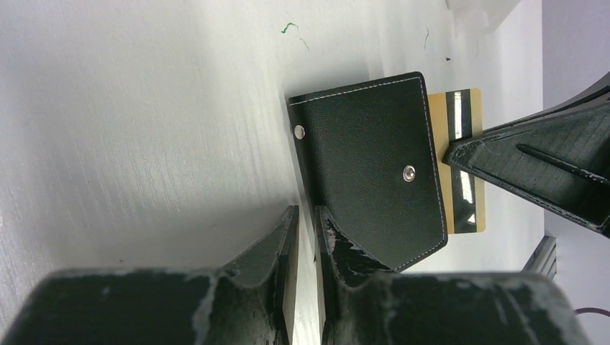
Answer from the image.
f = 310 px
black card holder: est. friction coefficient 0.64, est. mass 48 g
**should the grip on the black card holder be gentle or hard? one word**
Gentle

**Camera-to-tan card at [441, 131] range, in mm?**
~174 mm.

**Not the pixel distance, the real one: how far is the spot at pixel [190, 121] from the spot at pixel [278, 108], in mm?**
~42 mm.

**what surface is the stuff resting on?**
a smooth white tabletop

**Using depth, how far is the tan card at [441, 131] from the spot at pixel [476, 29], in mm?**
~188 mm.

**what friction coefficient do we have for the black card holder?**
The black card holder's estimated friction coefficient is 0.64.

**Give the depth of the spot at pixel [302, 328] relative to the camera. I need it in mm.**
~160 mm.

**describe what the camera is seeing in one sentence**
A black card holder with light stitching and metal snaps lies on a white surface, with a tan card with a dark stripe sticking out of it next to a black pointed gripper-like part, and black gripper fingers show at the bottom edge.

